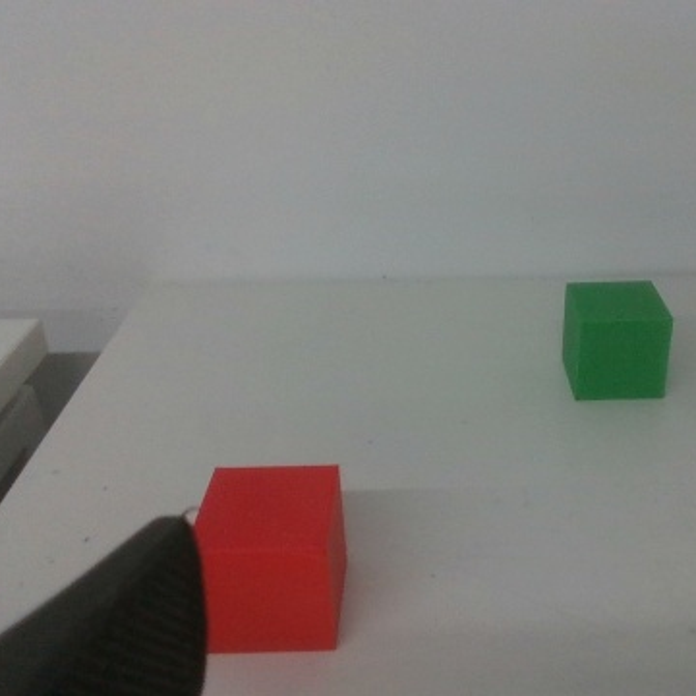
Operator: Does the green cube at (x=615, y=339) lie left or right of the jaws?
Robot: Right!
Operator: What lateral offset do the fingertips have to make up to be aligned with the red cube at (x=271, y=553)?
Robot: My estimate is 6.5 centimetres left.
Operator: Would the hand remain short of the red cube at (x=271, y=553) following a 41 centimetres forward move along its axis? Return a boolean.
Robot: false
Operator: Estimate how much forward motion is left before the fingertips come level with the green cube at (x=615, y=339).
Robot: 35.7 centimetres or so.
